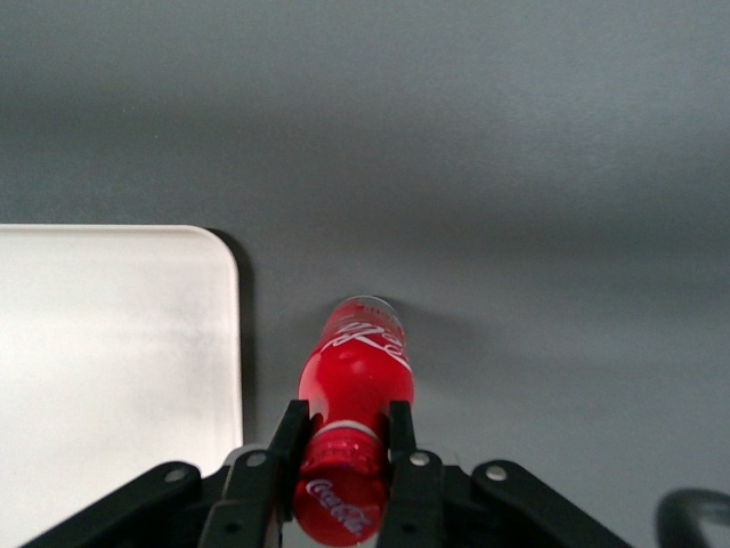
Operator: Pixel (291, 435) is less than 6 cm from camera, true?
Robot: No
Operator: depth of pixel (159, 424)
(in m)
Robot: Approximately 0.312 m
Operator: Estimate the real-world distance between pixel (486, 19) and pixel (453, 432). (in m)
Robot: Approximately 0.282 m
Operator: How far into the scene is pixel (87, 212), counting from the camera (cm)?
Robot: Approximately 29.9 cm
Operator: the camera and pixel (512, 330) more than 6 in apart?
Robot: Yes
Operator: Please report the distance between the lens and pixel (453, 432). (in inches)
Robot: Approximately 12.3 in
